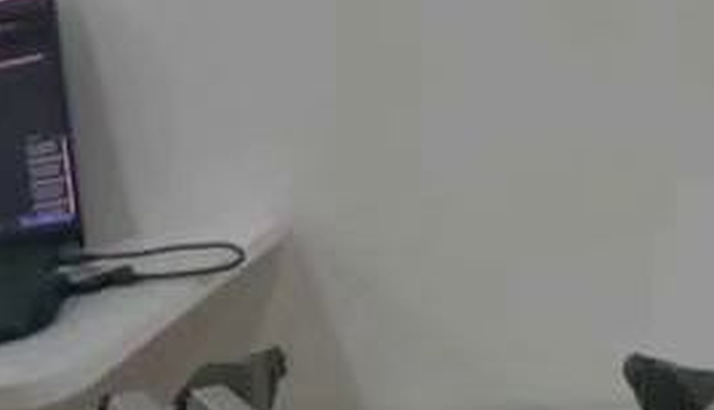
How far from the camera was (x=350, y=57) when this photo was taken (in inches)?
29.92

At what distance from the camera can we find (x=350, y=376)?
0.80m

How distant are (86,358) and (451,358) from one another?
362 mm

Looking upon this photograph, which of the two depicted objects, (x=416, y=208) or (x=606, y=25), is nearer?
(x=606, y=25)

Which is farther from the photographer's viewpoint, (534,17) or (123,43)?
(123,43)

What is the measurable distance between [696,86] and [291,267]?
0.38 meters

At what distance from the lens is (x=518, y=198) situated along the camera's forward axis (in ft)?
2.41

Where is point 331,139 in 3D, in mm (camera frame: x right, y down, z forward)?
(-21, -58, 775)

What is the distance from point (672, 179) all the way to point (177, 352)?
47.7cm

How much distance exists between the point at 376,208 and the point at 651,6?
0.936 ft

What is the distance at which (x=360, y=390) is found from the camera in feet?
2.63

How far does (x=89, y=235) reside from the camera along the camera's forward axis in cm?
85.8

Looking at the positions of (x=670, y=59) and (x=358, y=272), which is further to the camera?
(x=358, y=272)

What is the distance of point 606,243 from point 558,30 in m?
0.18

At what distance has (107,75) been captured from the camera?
831mm

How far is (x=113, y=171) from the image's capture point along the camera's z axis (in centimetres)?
84.2

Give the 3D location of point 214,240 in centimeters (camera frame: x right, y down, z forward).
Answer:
(-11.9, 3.0, 75.7)

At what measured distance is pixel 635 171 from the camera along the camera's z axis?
703 mm

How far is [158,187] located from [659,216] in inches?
17.68

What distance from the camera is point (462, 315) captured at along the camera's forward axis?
0.76 m

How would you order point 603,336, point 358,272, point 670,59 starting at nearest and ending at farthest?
point 670,59 < point 603,336 < point 358,272

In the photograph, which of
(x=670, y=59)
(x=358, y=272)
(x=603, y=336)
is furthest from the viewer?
(x=358, y=272)

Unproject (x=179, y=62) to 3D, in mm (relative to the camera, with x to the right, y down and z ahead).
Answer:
(-159, -130, 807)
